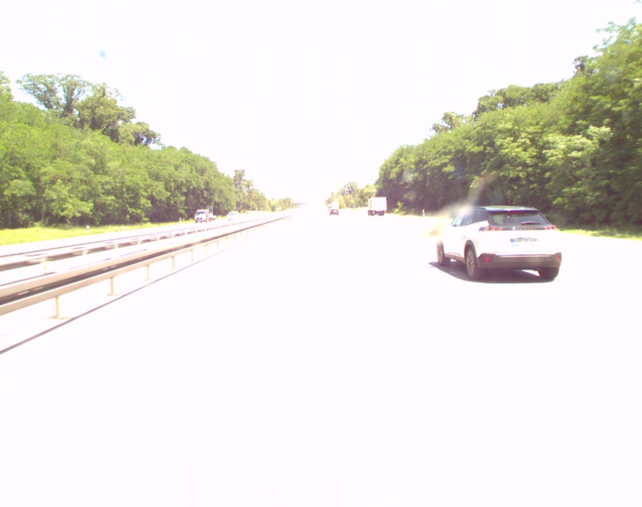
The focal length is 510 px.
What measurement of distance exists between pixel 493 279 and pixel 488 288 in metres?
0.25

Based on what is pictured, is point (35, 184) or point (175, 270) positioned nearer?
point (175, 270)

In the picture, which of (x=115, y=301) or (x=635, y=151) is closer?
(x=115, y=301)

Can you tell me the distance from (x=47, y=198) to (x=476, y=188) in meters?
52.1

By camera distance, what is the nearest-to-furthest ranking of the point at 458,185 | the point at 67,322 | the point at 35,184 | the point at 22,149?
the point at 67,322, the point at 22,149, the point at 35,184, the point at 458,185

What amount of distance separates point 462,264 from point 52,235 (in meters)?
50.8

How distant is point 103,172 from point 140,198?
9924mm

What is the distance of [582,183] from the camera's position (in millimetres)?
31504

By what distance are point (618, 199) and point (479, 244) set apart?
991 inches

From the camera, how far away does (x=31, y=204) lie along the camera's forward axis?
6275 centimetres

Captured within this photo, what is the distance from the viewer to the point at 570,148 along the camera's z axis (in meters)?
35.3

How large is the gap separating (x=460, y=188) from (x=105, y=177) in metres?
46.9

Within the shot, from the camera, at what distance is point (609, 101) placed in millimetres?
32533

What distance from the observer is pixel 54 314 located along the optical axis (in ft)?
25.7

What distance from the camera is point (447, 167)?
68736mm

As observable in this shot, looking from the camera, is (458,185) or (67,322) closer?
(67,322)

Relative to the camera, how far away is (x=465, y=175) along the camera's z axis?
2683 inches

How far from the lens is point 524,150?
5292 centimetres

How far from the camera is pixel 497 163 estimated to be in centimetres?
5684

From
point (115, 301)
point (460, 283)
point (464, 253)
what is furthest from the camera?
point (464, 253)

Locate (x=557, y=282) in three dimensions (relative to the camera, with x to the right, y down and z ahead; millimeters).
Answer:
(4649, 509, 10285)

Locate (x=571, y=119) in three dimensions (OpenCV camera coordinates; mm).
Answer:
(19237, -10336, 38974)

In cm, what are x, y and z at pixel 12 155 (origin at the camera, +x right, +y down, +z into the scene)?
(-3538, -1128, 5691)
